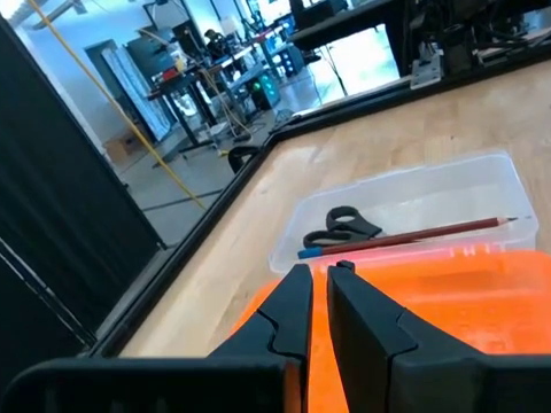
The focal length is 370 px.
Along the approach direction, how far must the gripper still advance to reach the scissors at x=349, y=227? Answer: About 254 mm, forward only.
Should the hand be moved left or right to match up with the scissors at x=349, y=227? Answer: My answer: right.
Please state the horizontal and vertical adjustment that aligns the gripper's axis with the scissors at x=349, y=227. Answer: Move the gripper 60 mm to the right and 90 mm down.
